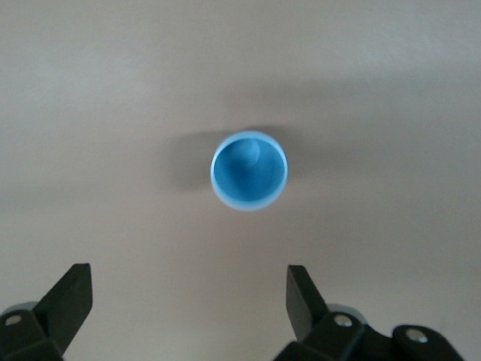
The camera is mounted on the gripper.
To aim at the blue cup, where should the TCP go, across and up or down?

right: 0.062 metres, up: 0.035 metres

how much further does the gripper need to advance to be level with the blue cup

0.270 metres

